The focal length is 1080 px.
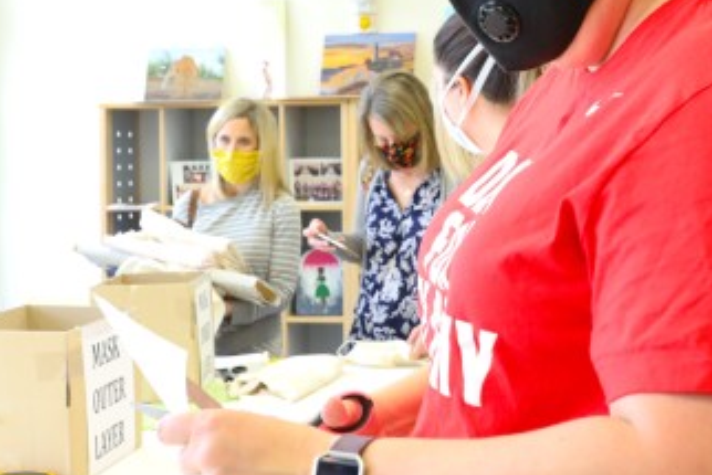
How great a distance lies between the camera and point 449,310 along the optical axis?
2.75 ft

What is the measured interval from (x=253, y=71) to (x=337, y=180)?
2.24ft

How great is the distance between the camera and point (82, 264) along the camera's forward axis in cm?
547

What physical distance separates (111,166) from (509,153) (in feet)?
14.2

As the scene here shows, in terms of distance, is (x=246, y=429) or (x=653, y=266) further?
(x=246, y=429)

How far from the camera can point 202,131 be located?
5258 mm

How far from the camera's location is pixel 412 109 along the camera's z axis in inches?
122

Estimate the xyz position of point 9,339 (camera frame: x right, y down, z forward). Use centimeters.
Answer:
(-53, 15, 170)

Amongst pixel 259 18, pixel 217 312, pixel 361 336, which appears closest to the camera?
pixel 217 312

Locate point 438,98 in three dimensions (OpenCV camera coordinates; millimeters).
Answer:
(146, -246, 1883)

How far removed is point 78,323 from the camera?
75.2 inches

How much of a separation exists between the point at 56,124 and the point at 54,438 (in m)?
3.95

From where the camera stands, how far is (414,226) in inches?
123

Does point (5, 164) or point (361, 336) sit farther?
point (5, 164)

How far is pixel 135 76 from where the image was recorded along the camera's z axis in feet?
17.5

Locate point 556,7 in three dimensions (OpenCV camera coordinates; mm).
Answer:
(164, -188, 864)

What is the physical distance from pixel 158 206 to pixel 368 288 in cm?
209

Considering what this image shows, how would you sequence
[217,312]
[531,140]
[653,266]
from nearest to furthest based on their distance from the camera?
[653,266] → [531,140] → [217,312]

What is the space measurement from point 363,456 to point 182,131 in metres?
4.56

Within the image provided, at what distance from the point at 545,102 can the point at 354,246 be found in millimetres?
2254

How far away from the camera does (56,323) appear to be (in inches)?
76.8

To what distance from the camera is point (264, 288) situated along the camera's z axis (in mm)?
2625

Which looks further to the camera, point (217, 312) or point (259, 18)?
point (259, 18)
